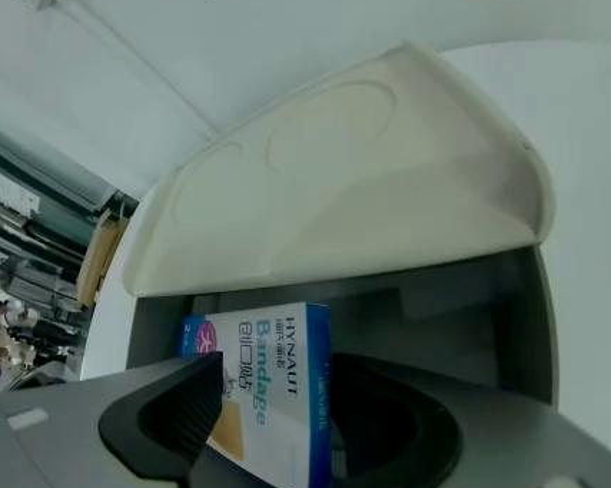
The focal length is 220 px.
<question>What's the camera's distance to the bandage box seen at 275,389?
1: 8.0 centimeters 2: 5.4 centimeters 3: 12.0 centimeters 4: 18.0 centimeters</question>
<answer>1</answer>
<question>Camera-to-spot at pixel 414,112 range?
1: 8.3 centimeters 2: 15.9 centimeters</question>
<answer>1</answer>
<question>Distance of the spot at pixel 82,324 from camera < 100 centimeters?
1: Yes 2: No</question>
<answer>2</answer>
<question>what depth is the spot at pixel 311,421 at
1: 12.0 centimeters 2: 19.2 centimeters 3: 7.4 centimeters</question>
<answer>3</answer>
<question>distance from camera to the spot at pixel 308,189?
1: 9.5 centimeters 2: 4.3 centimeters 3: 2.9 centimeters 4: 6.4 centimeters</question>
<answer>1</answer>
<question>Need the closer of the spot at pixel 216,182 and the spot at pixel 377,384 to the camera.
1: the spot at pixel 216,182 2: the spot at pixel 377,384</question>
<answer>2</answer>
<question>Camera distance of the spot at pixel 364,183?
1: 13.7 centimeters 2: 8.1 centimeters 3: 23.3 centimeters</question>
<answer>2</answer>
<question>distance from the spot at pixel 308,189 to the bandage box seen at 275,389?
1: 18.1 centimeters 2: 8.8 centimeters 3: 4.3 centimeters</question>
<answer>2</answer>
